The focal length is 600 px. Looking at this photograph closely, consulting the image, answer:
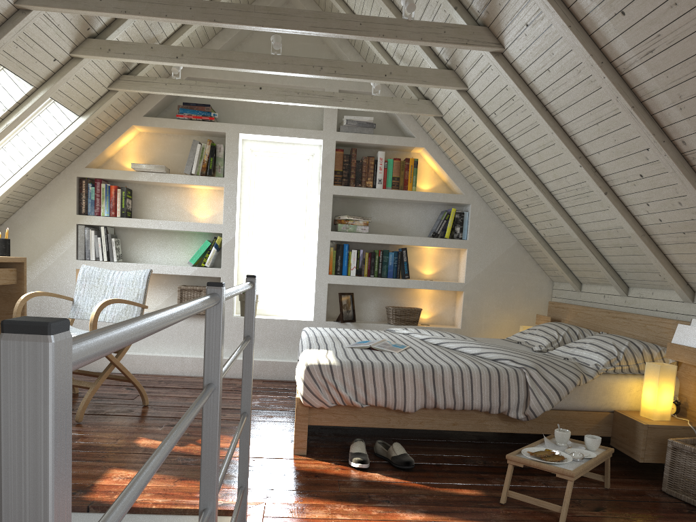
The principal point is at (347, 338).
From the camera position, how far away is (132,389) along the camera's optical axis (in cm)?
388

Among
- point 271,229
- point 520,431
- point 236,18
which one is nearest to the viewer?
point 236,18

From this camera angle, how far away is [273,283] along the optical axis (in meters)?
4.80

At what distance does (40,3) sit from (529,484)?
2887 mm

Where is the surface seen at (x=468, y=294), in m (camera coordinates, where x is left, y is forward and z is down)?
(-0.92, 4.56, -0.34)

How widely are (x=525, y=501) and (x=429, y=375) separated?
70cm

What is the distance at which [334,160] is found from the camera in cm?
436

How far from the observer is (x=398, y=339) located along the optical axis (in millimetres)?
3459

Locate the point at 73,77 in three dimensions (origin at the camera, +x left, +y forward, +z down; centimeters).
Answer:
(152, 331, -145)

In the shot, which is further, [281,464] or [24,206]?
[24,206]

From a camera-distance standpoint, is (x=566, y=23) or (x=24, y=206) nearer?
(x=566, y=23)

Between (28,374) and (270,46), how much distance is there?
4.63 meters

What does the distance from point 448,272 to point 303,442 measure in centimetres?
245

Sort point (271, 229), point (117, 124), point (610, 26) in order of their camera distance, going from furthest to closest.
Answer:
1. point (271, 229)
2. point (117, 124)
3. point (610, 26)

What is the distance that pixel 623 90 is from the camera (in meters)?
2.18

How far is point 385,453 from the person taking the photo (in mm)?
2738

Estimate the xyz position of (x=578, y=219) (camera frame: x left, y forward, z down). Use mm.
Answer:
(-1304, 3377, -675)

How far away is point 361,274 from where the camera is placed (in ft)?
14.8

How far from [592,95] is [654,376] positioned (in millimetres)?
1233

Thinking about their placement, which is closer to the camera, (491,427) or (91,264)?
(491,427)

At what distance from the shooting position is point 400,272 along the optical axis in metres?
4.70

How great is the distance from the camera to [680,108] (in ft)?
6.74

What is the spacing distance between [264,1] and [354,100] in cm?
113
